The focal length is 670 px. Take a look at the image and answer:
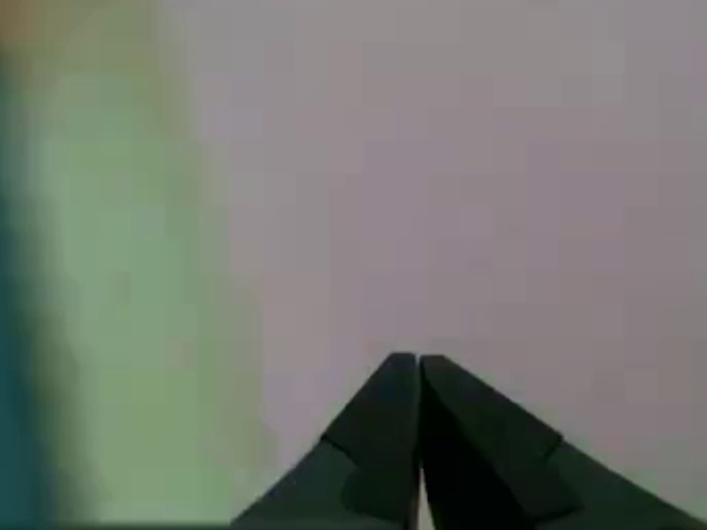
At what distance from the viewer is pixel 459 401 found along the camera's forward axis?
85 mm

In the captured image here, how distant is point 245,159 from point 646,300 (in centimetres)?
11.6

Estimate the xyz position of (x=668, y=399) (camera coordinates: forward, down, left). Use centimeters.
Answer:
(13.7, 2.8, -6.6)

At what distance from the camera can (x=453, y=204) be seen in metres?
0.168

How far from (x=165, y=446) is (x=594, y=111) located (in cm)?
14.2

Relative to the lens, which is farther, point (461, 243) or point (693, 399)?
point (461, 243)

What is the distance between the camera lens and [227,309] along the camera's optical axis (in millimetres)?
187

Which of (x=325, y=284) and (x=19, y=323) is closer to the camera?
(x=325, y=284)

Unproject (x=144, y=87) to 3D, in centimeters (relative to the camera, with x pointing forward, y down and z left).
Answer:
(22.3, -5.9, 6.9)

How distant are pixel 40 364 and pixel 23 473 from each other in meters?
0.033

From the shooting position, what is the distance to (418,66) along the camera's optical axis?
0.182 meters

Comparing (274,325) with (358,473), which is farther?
(274,325)

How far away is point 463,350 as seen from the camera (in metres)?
0.157

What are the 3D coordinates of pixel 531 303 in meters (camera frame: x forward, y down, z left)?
(0.154, 0.009, -0.041)

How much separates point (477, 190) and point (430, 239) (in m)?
0.017

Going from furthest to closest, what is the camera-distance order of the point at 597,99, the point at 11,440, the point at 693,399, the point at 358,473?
the point at 11,440 → the point at 597,99 → the point at 693,399 → the point at 358,473

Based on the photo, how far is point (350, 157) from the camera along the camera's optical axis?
0.184 m

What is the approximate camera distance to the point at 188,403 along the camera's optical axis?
0.184m

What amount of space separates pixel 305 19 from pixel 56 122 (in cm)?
9.9

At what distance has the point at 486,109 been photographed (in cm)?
17.1

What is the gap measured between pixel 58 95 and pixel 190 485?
0.148 meters

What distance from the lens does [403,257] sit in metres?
0.170

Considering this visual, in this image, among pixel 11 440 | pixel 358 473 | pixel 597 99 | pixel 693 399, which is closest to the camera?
pixel 358 473
